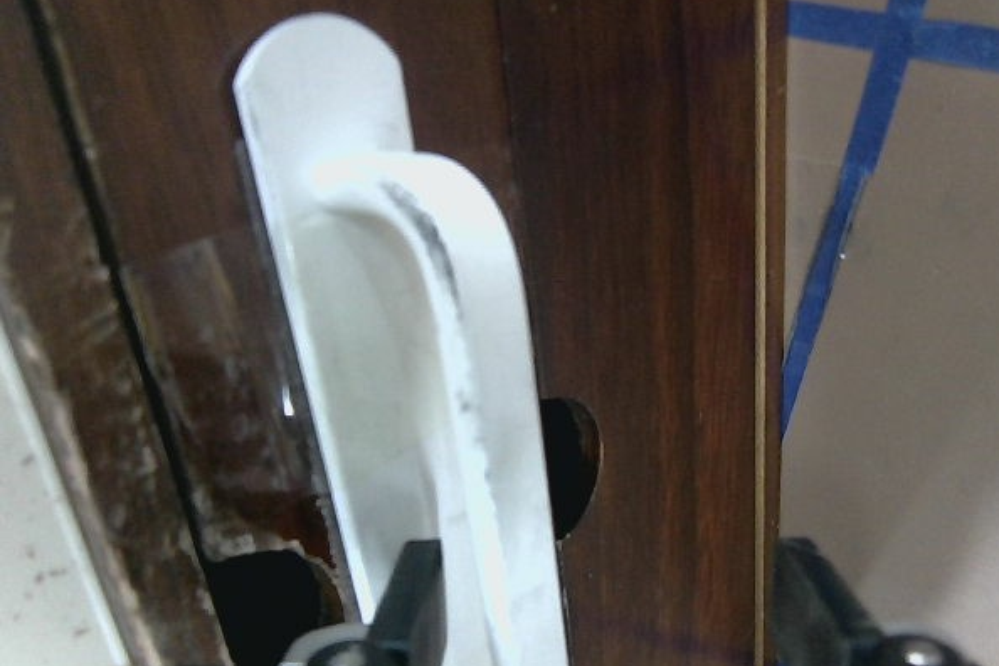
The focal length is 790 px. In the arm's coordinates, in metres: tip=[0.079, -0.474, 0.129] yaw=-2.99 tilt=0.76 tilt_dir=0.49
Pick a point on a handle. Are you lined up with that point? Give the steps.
Handle: pixel (456, 414)
Going straight down, the gripper lands at: (608, 567)
Gap right in the picture ≈ -0.004 m
Gap up in the picture ≈ 0.047 m
Picture right, in the arm's axes = (cos(yaw), sin(yaw)) = (cos(-2.99), sin(-2.99)) = (-0.989, -0.151)
Picture up, in the arm's axes = (-sin(yaw), cos(yaw)) = (0.151, -0.989)
Move = gap right × picture right + gap up × picture up = -0.004 × (-0.989, -0.151) + 0.047 × (0.151, -0.989) = (0.011, -0.046) m
Target = tip + move = (0.079, -0.474) + (0.011, -0.046) = (0.090, -0.520) m
Distance to move = √(0.011² + (-0.046)²) = 0.047 m
Lined up (within 0.02 m)? 0.047 ≥ 0.02, so no
